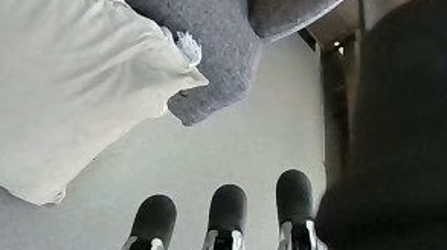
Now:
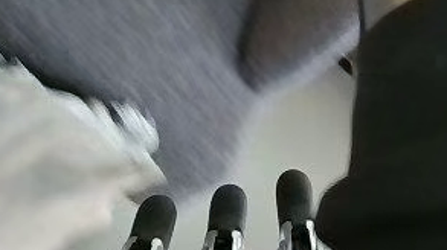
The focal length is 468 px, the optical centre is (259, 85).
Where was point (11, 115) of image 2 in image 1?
[119, 25]
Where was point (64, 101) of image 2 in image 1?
[149, 22]
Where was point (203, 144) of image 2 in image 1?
[231, 65]
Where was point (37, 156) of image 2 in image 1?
[133, 56]
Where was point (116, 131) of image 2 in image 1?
[177, 49]
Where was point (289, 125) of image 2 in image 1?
[258, 81]
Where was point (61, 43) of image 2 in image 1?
out of view
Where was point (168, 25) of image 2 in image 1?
out of view
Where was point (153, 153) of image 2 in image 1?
[198, 67]
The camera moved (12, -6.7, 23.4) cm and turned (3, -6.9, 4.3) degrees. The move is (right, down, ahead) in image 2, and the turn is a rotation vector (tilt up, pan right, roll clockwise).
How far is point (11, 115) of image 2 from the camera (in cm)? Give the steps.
Match in image 1: (119, 25)
Lens distortion: small
Corrected for the turn = (119, 25) rotated by (-3, 6.9, -4.3) degrees = (176, 59)
Shift in x = 176 − 11 = 165 px
Pixels from centre = 176 − 259 = -83 px
Depth = (focal length × move right − pixels from centre × move ahead) ÷ shift = (468 × 12 − (-83) × 23.4) ÷ 165 = (5616 − (-1942.2)) ÷ 165 = 7558.2 ÷ 165 = 45.8 cm
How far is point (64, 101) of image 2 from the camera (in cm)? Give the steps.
Match in image 1: (149, 22)
Lens distortion: small
Corrected for the turn = (149, 22) rotated by (-3, 6.9, -4.3) degrees = (204, 54)
Shift in x = 204 − 64 = 140 px
Pixels from centre = 204 − 259 = -55 px
Depth = (focal length × move right − pixels from centre × move ahead) ÷ shift = (468 × 12 − (-55) × 23.4) ÷ 140 = (5616 − (-1287)) ÷ 140 = 6903 ÷ 140 = 49.3 cm
